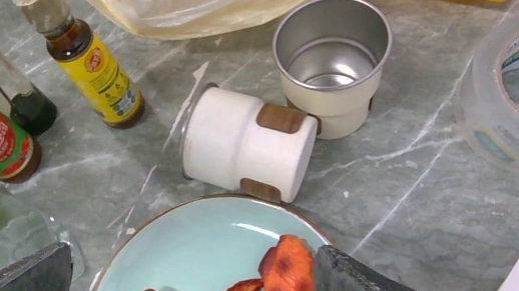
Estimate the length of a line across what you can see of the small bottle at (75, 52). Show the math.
Real span: about 3.5 cm
Edge pixels: (60, 65), (96, 36)
Span in pixels = sqrt((96 - 60)^2 + (65 - 36)^2) = 46 px
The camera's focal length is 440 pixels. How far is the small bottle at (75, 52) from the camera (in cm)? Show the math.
Depth = focal length * real span / span in pixels = 440 * 3.5 / 46 = 33.5 cm
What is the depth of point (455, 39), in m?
0.360
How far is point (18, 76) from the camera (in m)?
0.388
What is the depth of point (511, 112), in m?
0.283
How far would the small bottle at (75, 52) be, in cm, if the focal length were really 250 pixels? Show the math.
Depth = focal length * real span / span in pixels = 250 * 3.5 / 46 = 19.0 cm
